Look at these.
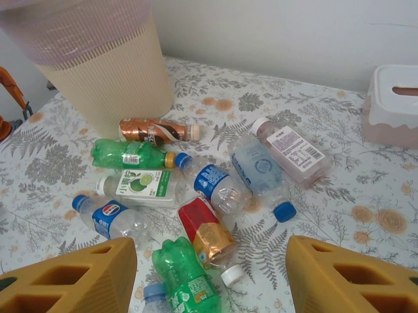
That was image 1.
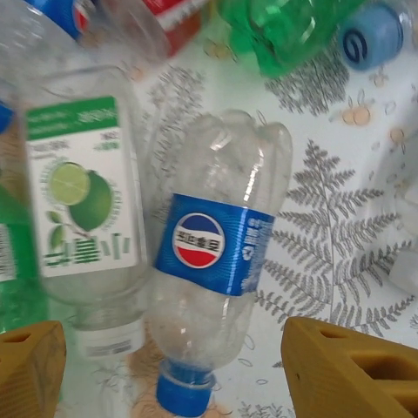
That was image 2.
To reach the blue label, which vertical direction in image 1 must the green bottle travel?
Up

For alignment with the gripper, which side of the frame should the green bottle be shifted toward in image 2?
Left

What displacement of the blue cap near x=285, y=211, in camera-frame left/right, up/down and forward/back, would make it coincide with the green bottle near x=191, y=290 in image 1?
5.4 inches to the left, 3.4 inches down, 2.5 inches back

